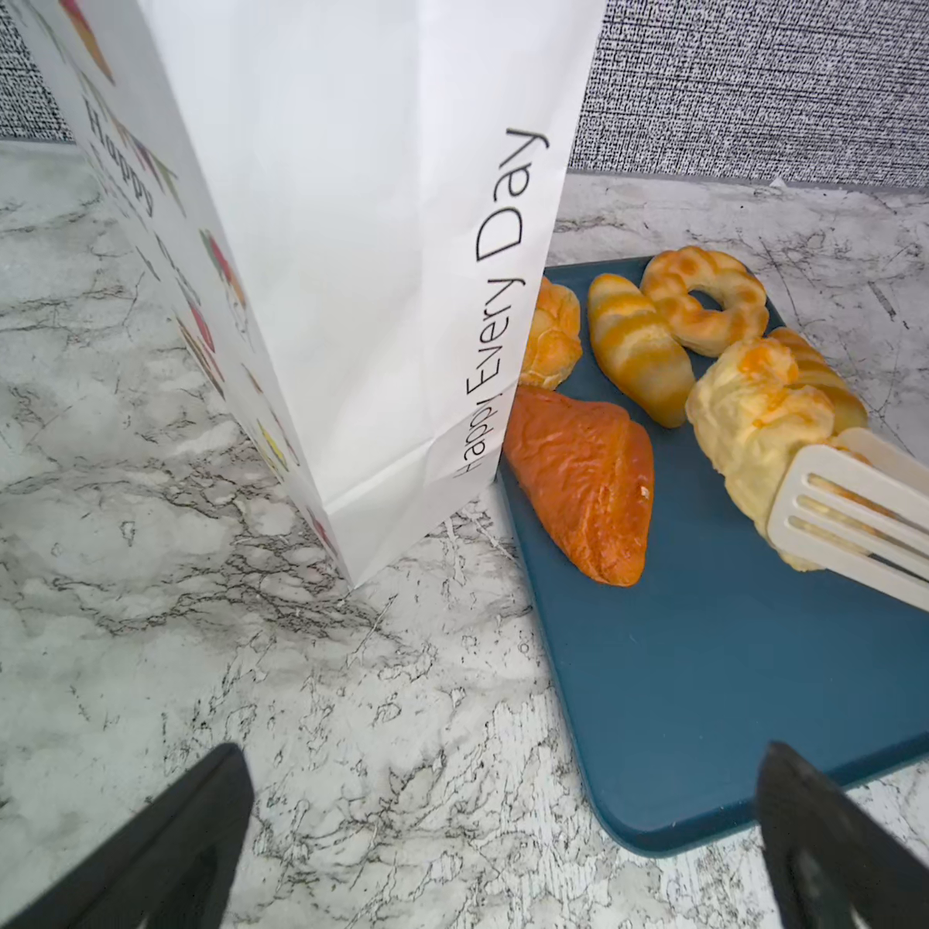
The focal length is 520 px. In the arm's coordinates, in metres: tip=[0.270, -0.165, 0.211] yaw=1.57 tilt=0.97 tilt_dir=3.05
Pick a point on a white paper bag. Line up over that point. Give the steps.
White paper bag: at (361, 241)
Where the gripper would land: (443, 777)
Gap right in the image ≈ -0.036 m
Gap up in the image ≈ 0.113 m
Image right, in the arm's axes = (cos(yaw), sin(yaw)) = (cos(1.57), sin(1.57)) = (0.001, 1.000)
Image up, in the arm's axes = (-sin(yaw), cos(yaw)) = (-1.000, 0.001)
Move = gap right · image right + gap up · image up = -0.036 · (0.001, 1.000) + 0.113 · (-1.000, 0.001) = (-0.113, -0.036) m
New position = tip + move = (0.270, -0.165) + (-0.113, -0.036) = (0.157, -0.201) m
Length of the move = √((-0.113)² + (-0.036)²) = 0.119 m
Lined up before the move (within 0.02 m)? 0.119 ≥ 0.02, so no
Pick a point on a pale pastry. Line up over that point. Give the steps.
Pale pastry: at (755, 426)
Where the gripper would land: (443, 777)
Gap right in the image ≈ 0.140 m
Gap up in the image ≈ 0.139 m
Image right, in the arm's axes = (cos(yaw), sin(yaw)) = (cos(1.57), sin(1.57)) = (0.001, 1.000)
Image up, in the arm's axes = (-sin(yaw), cos(yaw)) = (-1.000, 0.001)
Move = gap right · image right + gap up · image up = 0.140 · (0.001, 1.000) + 0.139 · (-1.000, 0.001) = (-0.139, 0.140) m
New position = tip + move = (0.270, -0.165) + (-0.139, 0.140) = (0.131, -0.025) m
Length of the move = √((-0.139)² + 0.140²) = 0.197 m
Lined up before the move (within 0.02 m)? 0.197 ≥ 0.02, so no
